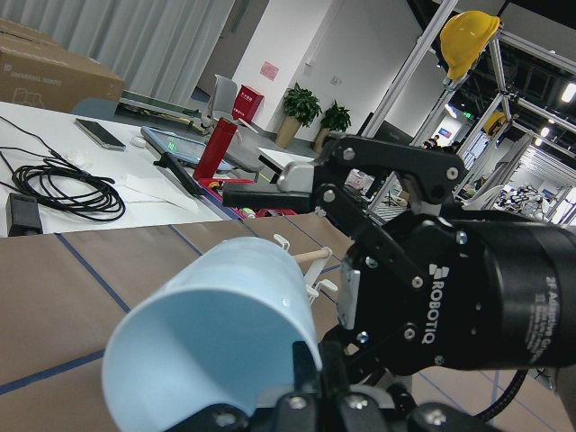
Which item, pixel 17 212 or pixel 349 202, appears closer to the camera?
pixel 349 202

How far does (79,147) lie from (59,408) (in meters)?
0.891

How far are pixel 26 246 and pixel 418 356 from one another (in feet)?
1.929

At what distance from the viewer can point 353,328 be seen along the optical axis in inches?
7.79

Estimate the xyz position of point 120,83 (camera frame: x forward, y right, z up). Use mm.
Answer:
(3096, -1262, 999)

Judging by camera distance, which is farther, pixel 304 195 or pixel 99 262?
pixel 99 262

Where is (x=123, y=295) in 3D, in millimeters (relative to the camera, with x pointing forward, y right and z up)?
(611, -244, -114)

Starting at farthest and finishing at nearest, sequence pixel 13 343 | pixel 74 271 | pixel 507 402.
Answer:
pixel 74 271 → pixel 13 343 → pixel 507 402

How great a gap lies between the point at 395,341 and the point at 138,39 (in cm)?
429.0

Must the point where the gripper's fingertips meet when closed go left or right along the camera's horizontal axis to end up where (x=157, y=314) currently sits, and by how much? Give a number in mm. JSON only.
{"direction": "left", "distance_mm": 63}

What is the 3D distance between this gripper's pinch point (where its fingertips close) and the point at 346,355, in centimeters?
4.3

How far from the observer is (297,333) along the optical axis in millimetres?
195

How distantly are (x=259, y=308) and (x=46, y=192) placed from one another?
0.831m

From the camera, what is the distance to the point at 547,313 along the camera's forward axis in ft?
0.588

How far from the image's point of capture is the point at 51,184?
895 mm

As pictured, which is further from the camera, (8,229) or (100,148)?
(100,148)

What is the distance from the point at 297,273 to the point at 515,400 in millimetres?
1038

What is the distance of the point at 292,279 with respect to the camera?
0.579ft

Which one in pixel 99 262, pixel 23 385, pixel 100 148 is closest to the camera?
pixel 23 385

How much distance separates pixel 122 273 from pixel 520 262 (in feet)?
1.956

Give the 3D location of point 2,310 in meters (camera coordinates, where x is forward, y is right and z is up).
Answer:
(0.482, -0.334, -0.108)

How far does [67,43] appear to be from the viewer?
11.190 feet

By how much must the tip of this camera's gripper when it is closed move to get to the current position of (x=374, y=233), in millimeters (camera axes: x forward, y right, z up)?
(21, 24, 51)

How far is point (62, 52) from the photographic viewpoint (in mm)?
2922

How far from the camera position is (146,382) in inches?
5.91

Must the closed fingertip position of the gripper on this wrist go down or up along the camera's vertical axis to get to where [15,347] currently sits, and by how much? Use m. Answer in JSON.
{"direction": "down", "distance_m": 0.084}

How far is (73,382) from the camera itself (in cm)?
45.2
